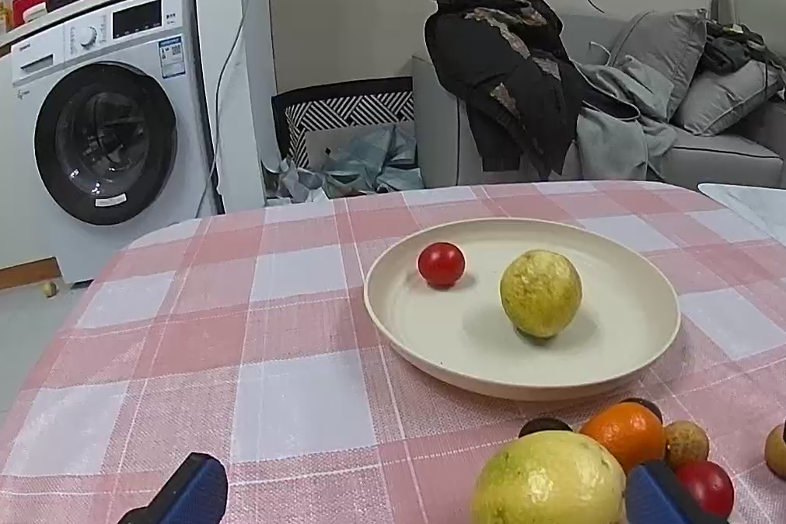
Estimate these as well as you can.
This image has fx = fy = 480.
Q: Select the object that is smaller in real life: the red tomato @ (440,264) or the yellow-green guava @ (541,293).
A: red tomato
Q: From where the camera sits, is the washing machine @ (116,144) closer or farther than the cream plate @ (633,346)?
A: farther
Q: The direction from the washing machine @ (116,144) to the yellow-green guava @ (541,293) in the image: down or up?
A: down
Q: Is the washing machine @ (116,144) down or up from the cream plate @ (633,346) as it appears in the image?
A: up
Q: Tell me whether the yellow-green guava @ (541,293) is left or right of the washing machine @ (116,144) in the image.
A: right
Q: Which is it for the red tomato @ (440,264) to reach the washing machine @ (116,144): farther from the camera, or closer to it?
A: farther
